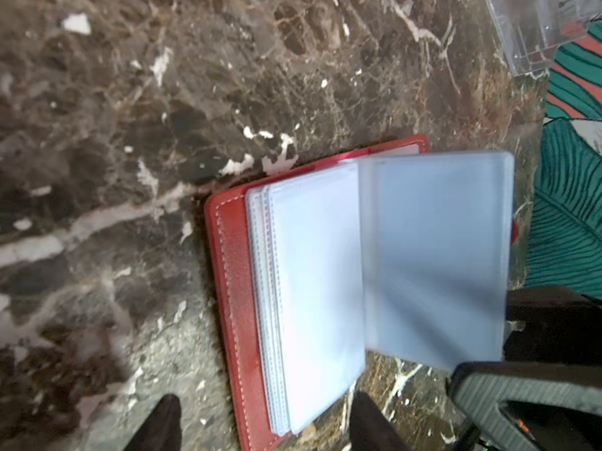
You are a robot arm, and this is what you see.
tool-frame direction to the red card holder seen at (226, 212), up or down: up
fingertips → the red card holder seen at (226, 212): 6 cm
